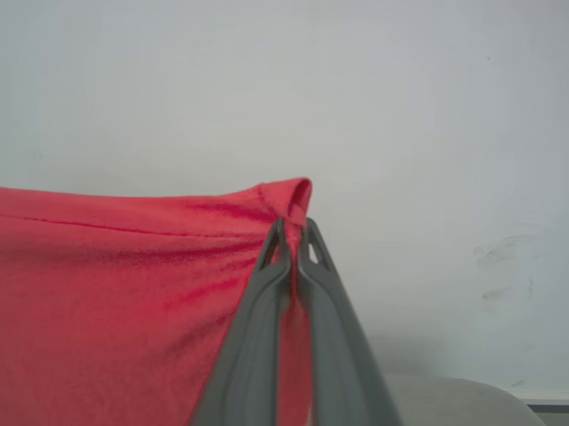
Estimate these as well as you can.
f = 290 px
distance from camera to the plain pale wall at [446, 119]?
14.3 inches.
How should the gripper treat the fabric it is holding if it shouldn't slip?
Keep a firm grip and move slowly.
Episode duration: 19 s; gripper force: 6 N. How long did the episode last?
19 seconds
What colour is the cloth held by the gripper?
The cloth is red.
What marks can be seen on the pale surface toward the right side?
There are some faint grey scuffs or smudges on it.
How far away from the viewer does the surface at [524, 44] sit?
12.5 inches.
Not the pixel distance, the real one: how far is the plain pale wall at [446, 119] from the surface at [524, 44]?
4.5 inches.
